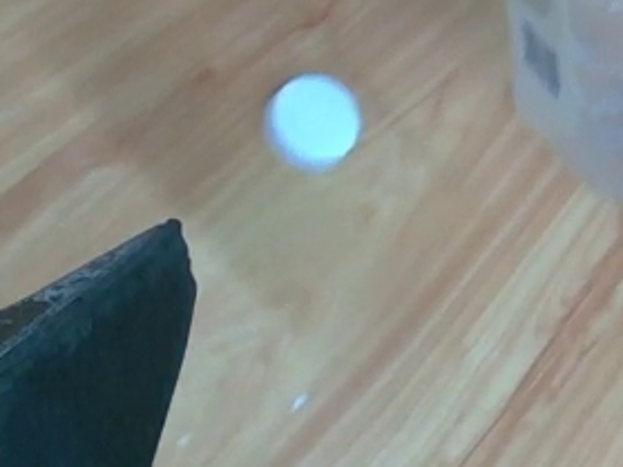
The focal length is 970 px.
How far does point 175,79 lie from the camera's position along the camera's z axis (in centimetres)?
41.2

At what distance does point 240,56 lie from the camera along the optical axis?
42.3cm

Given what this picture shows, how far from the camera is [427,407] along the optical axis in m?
0.413

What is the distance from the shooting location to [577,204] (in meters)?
0.461

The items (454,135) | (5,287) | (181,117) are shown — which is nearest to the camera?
(5,287)

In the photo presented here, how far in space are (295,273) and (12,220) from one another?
109 mm

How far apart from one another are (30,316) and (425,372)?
0.318 m

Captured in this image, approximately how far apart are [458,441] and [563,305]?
0.273 feet

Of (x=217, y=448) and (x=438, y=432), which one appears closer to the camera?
(x=217, y=448)

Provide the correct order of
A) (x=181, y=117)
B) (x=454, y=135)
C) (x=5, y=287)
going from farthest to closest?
(x=454, y=135) → (x=181, y=117) → (x=5, y=287)

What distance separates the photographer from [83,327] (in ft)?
0.376

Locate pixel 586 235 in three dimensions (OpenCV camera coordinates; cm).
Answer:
(13.3, 0.2, 45.8)

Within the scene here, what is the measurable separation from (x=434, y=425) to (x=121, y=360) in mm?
302

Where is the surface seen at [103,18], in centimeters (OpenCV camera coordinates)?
(-8.3, -8.8, 40.8)

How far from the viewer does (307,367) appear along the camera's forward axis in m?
0.402

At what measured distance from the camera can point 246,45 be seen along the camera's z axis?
0.426m

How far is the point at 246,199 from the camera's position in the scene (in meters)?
0.410

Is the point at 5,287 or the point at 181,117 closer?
the point at 5,287

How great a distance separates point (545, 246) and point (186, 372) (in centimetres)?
17.4

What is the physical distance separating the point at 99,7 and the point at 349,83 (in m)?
0.110

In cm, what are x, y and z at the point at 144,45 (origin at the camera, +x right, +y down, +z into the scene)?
(-6.8, -7.8, 41.1)

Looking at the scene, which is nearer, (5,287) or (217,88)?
(5,287)

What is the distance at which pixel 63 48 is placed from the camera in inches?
15.78
